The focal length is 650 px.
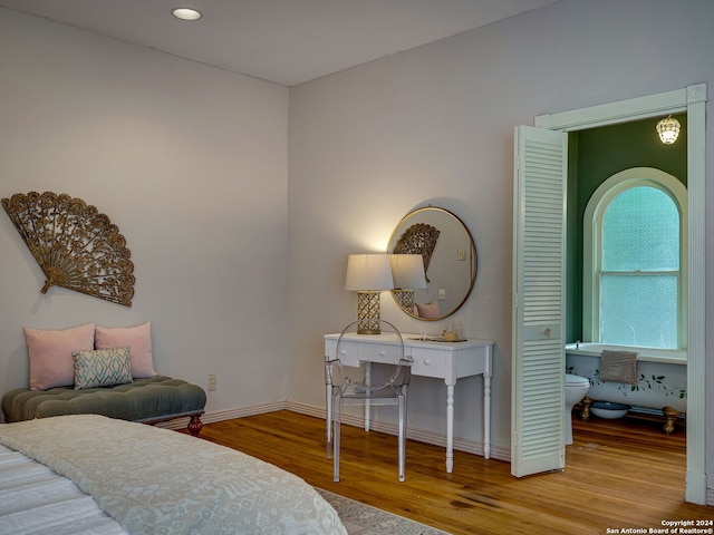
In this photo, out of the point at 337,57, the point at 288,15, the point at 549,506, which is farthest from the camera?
the point at 337,57

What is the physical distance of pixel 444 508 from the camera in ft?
10.6

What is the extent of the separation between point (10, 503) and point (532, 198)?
10.1 ft

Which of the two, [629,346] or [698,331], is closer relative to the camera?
[698,331]

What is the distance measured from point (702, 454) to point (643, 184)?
337 cm

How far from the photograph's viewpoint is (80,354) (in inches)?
159

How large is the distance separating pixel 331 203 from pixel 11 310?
8.04 feet

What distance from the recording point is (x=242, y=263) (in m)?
5.34

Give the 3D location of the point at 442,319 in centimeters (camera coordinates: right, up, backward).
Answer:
(59, -36, -451)

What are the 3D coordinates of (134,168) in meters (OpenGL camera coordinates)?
(-1.59, 0.70, -4.66)

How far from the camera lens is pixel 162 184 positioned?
15.8ft

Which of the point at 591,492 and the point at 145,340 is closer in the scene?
the point at 591,492

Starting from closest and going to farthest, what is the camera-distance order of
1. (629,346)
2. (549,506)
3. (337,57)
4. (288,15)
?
(549,506) → (288,15) → (337,57) → (629,346)

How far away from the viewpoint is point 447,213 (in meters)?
4.47

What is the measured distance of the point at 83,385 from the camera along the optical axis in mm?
3971

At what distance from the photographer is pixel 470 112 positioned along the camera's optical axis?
4.39 meters

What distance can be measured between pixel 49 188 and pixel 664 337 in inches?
201

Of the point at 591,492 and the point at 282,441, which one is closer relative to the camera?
the point at 591,492

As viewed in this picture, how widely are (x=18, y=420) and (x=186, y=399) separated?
37.4 inches

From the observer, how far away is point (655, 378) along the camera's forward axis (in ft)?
17.5

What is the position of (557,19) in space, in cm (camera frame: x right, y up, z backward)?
(120, 149, -392)

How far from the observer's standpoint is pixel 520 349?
12.3 ft

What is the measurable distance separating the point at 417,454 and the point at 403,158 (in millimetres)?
2093
